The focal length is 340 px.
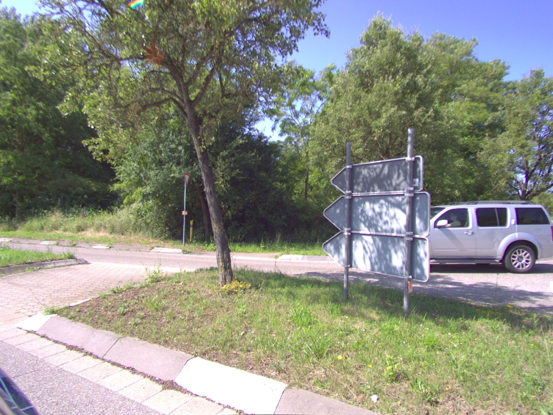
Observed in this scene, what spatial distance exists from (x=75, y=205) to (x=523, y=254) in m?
24.1

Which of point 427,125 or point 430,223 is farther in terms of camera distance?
point 427,125

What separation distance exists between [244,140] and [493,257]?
11561mm

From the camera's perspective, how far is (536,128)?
14.0 meters

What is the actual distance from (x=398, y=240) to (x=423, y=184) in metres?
0.73

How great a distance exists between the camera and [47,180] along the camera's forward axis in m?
26.0

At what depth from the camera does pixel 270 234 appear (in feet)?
58.5

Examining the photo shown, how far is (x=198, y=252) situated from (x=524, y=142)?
13.4m

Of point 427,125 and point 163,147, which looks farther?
point 163,147

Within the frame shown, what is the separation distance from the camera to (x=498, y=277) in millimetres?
7991

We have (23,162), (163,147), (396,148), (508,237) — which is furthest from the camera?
(23,162)

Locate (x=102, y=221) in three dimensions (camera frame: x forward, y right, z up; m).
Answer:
(19.39, -9.86, -0.79)

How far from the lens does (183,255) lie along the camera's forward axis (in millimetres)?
12619

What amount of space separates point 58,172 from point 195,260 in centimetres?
1780

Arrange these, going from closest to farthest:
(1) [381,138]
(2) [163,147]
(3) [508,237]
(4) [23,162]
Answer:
(3) [508,237]
(1) [381,138]
(2) [163,147]
(4) [23,162]

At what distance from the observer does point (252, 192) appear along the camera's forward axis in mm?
15899

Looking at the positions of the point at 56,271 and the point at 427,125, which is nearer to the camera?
the point at 56,271

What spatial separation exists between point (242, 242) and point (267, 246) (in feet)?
8.77

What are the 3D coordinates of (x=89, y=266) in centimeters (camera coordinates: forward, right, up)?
(868, -474, -146)

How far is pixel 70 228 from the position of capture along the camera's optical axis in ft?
62.0

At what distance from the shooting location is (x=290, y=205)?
17235mm

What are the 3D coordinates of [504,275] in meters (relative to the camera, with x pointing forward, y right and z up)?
(8.43, 5.52, -1.59)

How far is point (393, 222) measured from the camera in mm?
4326
